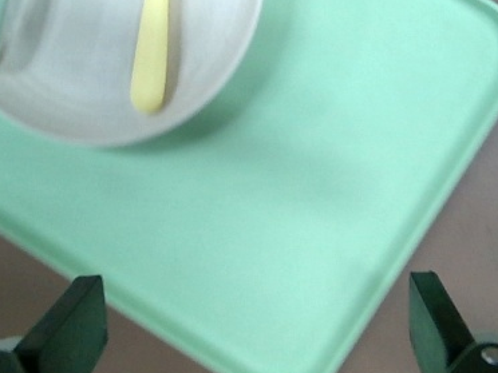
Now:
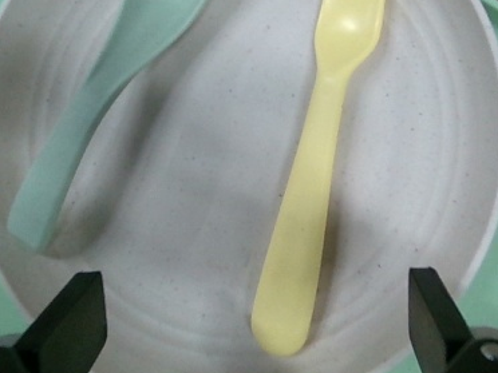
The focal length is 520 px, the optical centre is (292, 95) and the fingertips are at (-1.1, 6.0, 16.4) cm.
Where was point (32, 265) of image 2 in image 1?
out of view
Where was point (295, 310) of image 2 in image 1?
[154, 86]
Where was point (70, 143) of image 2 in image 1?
out of view
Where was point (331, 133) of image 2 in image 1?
out of view
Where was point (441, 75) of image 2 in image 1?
out of view
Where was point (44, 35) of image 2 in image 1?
out of view
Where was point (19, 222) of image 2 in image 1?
out of view
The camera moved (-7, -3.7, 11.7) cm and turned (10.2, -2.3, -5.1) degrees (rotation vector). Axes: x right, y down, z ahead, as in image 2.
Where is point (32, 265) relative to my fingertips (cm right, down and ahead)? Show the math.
Match in image 1: out of view, so can't triangulate
Depth by eye ≈ 19.4 cm
Right of the camera = (x - centre x) · depth / focal length = (32 - 292) · 19.4 / 520 = -9.7 cm
Down from the camera = (y - centre y) · depth / focal length = (265 - 95) · 19.4 / 520 = 6.3 cm
From the fingertips = (right, down, depth) - fingertips = (-9.7, 6.3, 19.4) - (-1.1, 6.0, 16.4) = (-8.6, 0.3, 3.0) cm
Between the fingers? no
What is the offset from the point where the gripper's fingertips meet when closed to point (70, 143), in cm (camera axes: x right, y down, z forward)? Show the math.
Match in image 1: out of view, so can't triangulate
Depth by eye ≈ 18.3 cm
Right of the camera = (x - centre x) · depth / focal length = (70 - 292) · 18.3 / 520 = -7.8 cm
Down from the camera = (y - centre y) · depth / focal length = (143 - 95) · 18.3 / 520 = 1.7 cm
From the fingertips = (right, down, depth) - fingertips = (-7.8, 1.7, 18.3) - (-1.1, 6.0, 16.4) = (-6.7, -4.3, 1.9) cm
Between the fingers? no
